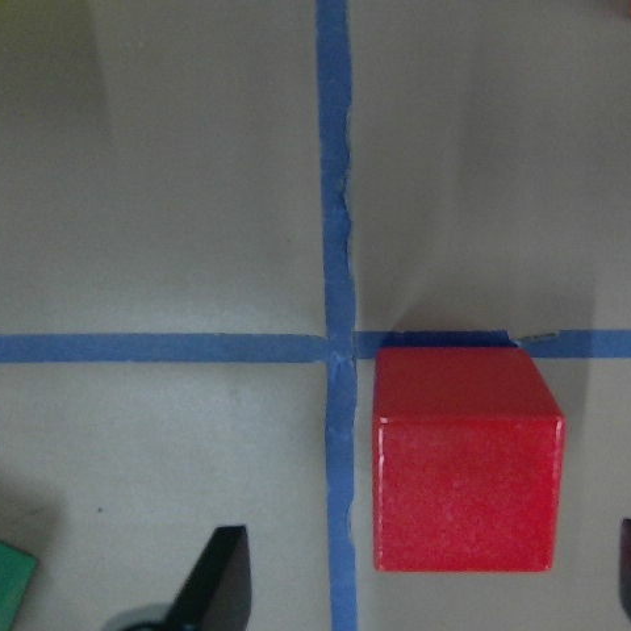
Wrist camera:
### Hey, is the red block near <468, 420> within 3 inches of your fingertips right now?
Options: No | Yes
Yes

